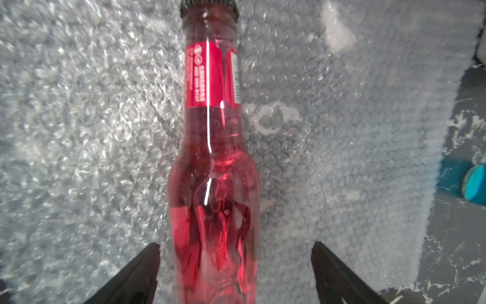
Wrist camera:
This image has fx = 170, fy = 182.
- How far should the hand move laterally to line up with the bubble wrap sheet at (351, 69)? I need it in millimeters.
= 98 to the right
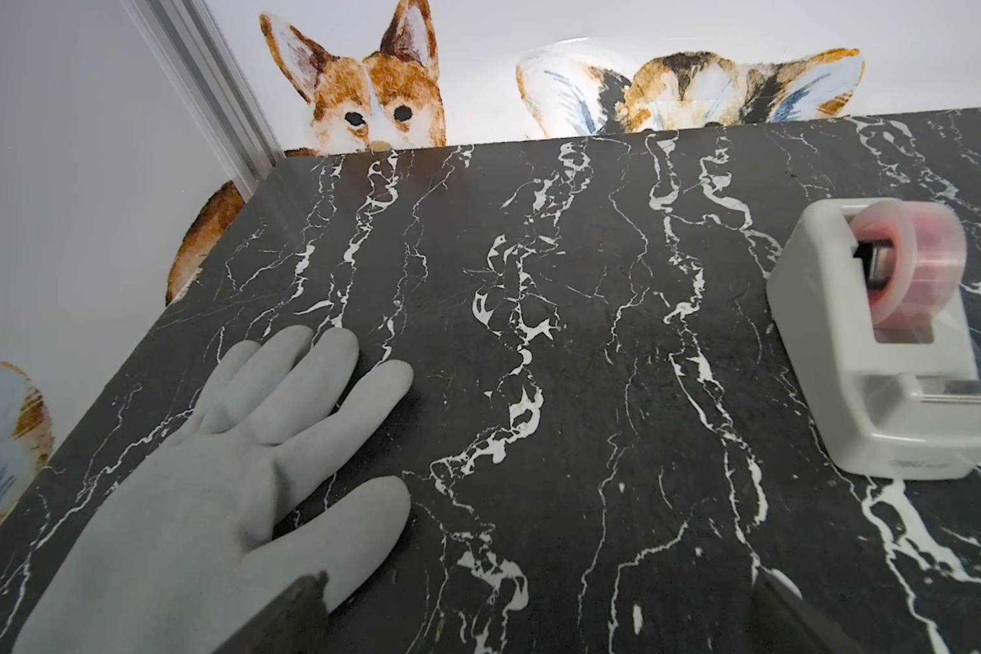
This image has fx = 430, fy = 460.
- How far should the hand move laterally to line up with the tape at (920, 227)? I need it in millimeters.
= 149 to the right
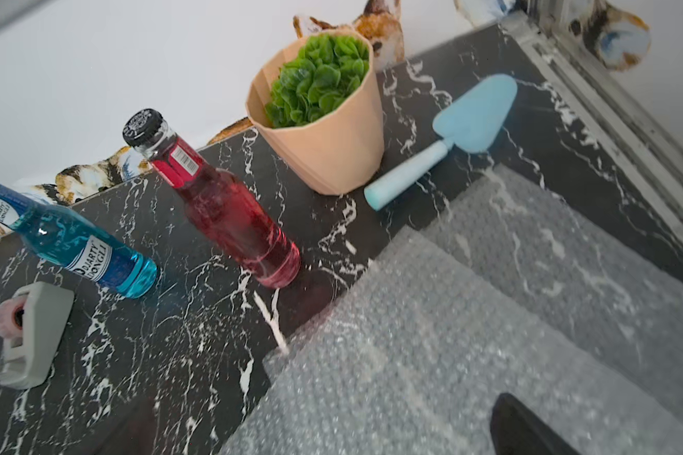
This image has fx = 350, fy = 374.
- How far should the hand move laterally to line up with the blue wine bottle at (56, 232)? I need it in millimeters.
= 274 to the left
